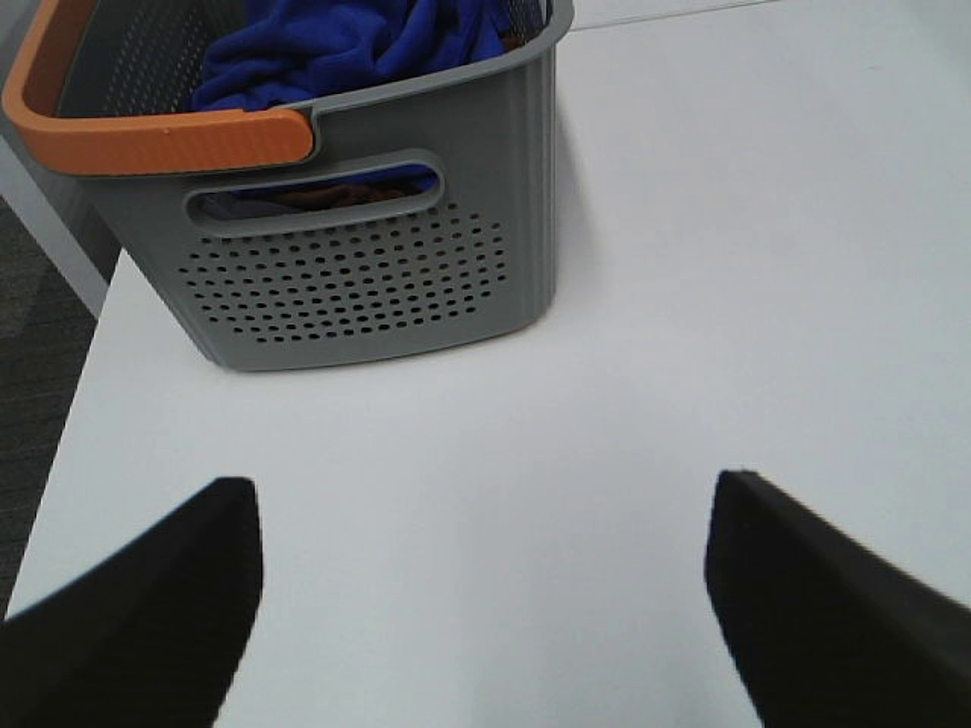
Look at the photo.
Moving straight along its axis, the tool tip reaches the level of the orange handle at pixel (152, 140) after 22.1 cm.
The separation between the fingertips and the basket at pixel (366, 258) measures 28.1 cm.
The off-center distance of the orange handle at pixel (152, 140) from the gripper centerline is 13.4 cm to the left.
